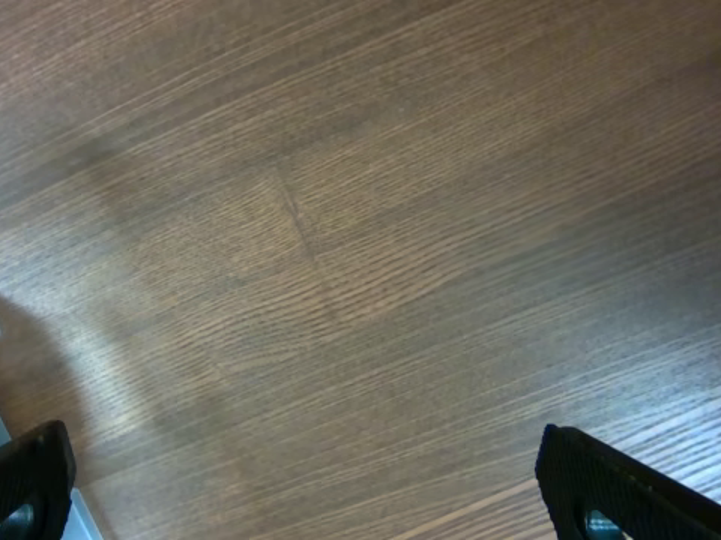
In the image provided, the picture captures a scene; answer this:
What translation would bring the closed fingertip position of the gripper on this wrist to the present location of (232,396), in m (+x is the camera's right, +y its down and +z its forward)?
(-0.066, 0.039, 0.183)

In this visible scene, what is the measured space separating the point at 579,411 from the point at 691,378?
64 mm

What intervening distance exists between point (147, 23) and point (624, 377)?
13.36 inches

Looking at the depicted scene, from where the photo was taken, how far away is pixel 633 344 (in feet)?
0.93

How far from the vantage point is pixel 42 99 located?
0.27 meters

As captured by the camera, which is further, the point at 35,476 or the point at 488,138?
the point at 488,138

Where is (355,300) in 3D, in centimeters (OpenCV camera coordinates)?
(-0.4, 1.7, 27.9)

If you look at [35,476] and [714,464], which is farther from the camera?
[714,464]

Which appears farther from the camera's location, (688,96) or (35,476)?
(688,96)

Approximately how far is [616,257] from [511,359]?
8.1cm

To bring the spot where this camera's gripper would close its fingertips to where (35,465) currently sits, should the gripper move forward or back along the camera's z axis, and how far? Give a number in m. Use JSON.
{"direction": "back", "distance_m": 0.018}

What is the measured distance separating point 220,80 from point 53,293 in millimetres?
160

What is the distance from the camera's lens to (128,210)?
274 millimetres

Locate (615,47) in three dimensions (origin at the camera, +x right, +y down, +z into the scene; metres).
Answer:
(0.141, -0.124, 0.282)

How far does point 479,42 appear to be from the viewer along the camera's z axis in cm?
27.9

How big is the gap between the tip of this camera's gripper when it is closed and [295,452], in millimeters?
200

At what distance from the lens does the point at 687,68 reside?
28.3 centimetres

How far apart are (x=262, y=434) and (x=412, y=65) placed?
228 millimetres

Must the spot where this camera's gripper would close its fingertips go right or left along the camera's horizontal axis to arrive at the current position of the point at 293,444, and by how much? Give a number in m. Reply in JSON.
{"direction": "left", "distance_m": 0.030}

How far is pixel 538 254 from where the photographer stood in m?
0.28

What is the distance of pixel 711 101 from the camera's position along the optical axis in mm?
283

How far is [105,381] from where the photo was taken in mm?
276

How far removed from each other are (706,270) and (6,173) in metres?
0.41

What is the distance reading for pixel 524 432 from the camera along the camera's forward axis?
283 millimetres

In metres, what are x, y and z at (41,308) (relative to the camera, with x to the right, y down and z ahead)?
(-0.190, 0.023, 0.274)
